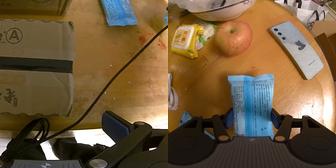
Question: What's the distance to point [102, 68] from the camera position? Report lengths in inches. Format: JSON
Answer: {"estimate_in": 12.7}

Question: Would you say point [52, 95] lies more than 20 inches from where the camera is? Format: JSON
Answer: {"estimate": false}

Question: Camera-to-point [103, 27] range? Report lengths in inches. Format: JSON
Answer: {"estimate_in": 12.9}

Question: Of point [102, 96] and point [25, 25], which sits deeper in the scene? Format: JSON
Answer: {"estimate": "point [102, 96]"}

